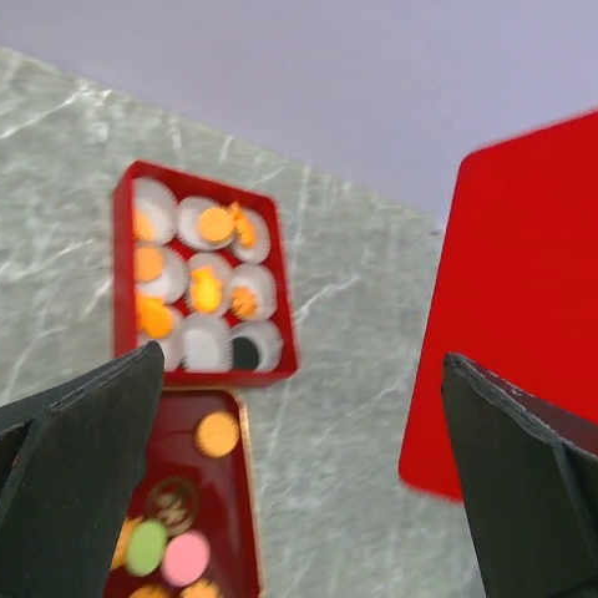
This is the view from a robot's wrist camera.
With respect to the gripper, is the pink cookie located on the left or on the right?
Options: right | left
left
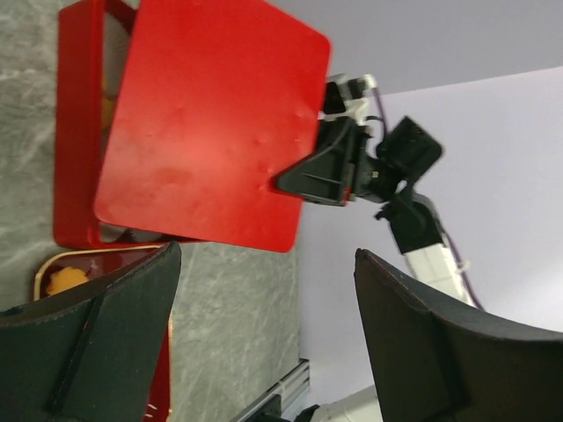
With respect to the gripper, is the red lid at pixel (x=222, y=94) located on the left or on the right?
Options: right | left
left
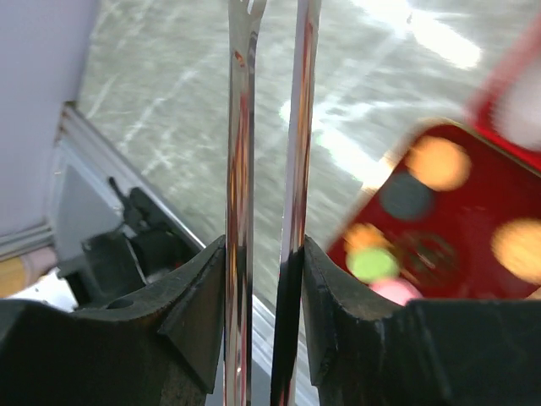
With respect to the gripper, is the pink cookie at pixel (x=399, y=291) located on the left or on the right?
Options: right | left
right
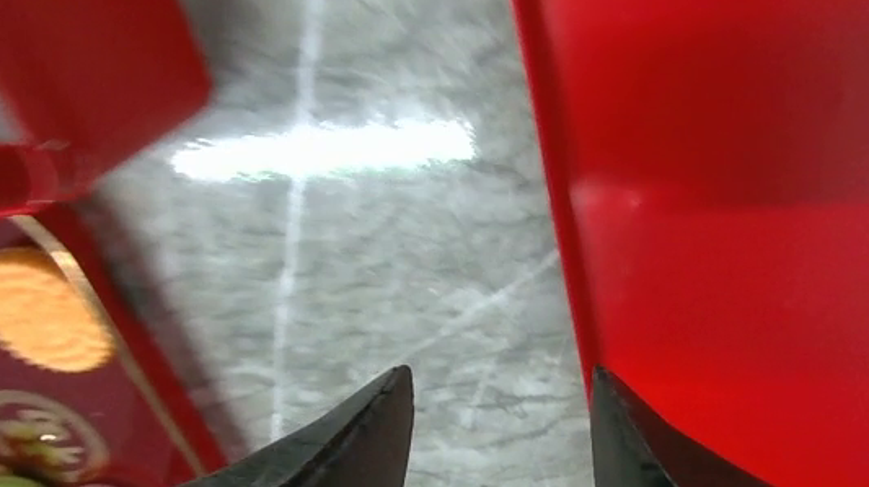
With respect to the gripper, is the orange flower cookie located on the left or on the right?
Options: right | left
left
